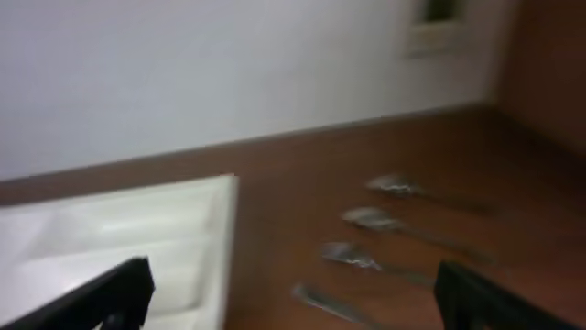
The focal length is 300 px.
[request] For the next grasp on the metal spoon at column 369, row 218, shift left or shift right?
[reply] right
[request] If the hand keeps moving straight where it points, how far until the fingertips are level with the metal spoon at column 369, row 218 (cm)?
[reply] 28.2
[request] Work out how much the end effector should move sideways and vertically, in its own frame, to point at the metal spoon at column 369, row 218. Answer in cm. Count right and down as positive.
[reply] (11.1, 17.6)
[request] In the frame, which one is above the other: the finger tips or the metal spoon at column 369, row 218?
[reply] the metal spoon at column 369, row 218
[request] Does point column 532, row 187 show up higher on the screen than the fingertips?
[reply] yes
